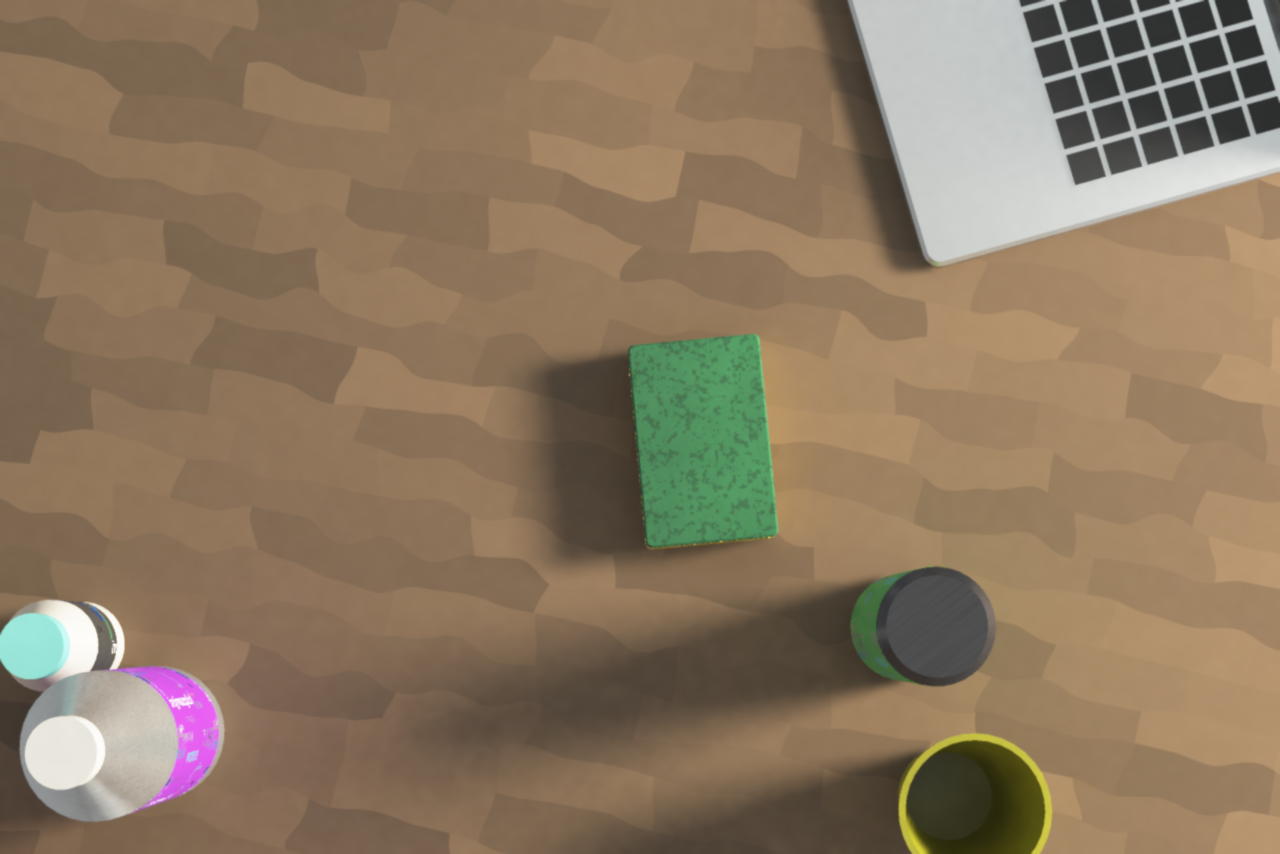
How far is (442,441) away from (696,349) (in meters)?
0.137

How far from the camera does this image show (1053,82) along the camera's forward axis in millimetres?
1160

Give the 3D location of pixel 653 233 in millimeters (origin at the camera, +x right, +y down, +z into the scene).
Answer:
(7, -98, 1167)

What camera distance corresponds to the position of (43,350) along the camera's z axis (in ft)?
3.811

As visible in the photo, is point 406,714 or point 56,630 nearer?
point 56,630

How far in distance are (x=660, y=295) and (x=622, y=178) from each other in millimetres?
63

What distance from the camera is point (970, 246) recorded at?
1154 mm

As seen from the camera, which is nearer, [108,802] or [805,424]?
[108,802]

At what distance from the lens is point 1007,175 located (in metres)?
1.157

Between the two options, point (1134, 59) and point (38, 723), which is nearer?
point (38, 723)

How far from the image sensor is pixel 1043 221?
115.5cm

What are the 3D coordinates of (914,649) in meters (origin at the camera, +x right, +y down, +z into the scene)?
(0.121, 0.098, 1.015)

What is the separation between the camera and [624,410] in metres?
1.159

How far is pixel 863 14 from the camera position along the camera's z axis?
116.4 centimetres

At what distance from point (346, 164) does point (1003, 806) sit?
458mm

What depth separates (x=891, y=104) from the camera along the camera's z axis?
3.807 feet

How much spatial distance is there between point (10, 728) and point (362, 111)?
35.6cm
